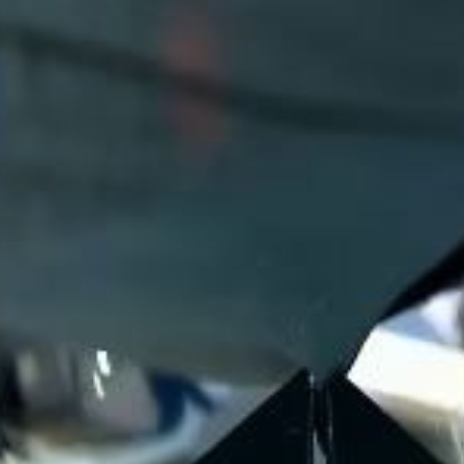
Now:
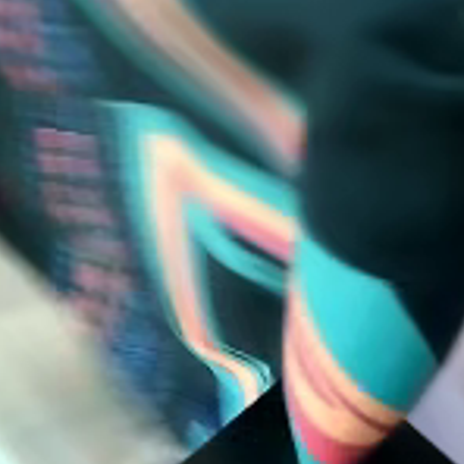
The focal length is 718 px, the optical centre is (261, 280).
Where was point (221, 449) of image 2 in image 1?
on the gripper
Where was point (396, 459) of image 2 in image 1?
on the gripper
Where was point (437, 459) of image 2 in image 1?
on the gripper
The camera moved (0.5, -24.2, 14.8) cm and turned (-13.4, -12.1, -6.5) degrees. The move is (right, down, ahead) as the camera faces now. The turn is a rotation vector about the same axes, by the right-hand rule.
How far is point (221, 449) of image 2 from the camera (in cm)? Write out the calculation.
Same point in image 1: it moves with the camera, so can't triangulate
Depth by eye ≈ 11.8 cm
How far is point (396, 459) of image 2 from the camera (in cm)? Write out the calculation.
Same point in image 1: it moves with the camera, so can't triangulate
Depth by eye ≈ 11.6 cm
